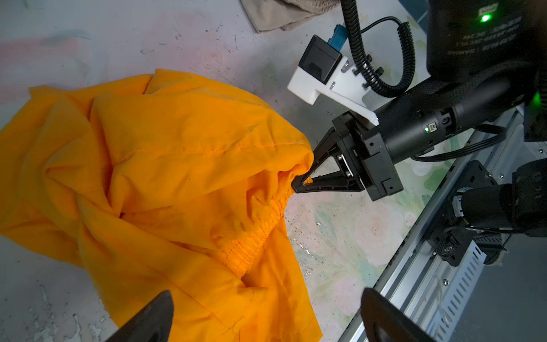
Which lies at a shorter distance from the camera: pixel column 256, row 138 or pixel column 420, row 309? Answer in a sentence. In the comparison between pixel column 256, row 138 and pixel column 420, row 309, the closer to the camera is pixel column 256, row 138.
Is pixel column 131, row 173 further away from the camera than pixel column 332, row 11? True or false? False
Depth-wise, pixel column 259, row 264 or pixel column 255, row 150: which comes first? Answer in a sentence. Comparing pixel column 259, row 264 with pixel column 255, row 150, the nearer to the camera is pixel column 255, row 150.
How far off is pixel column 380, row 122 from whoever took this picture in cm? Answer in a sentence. The picture puts pixel column 380, row 122 at a depth of 18.5 cm.
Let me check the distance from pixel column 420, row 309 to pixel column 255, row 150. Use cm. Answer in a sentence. The vector from pixel column 420, row 309 to pixel column 255, row 150 has a length of 35.6 cm.
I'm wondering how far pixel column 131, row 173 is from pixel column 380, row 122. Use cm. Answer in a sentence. Taking depth into account, pixel column 380, row 122 and pixel column 131, row 173 are 23.9 cm apart.
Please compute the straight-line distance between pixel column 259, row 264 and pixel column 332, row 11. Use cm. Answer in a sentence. The direct distance between pixel column 259, row 264 and pixel column 332, row 11 works out to 45.0 cm.
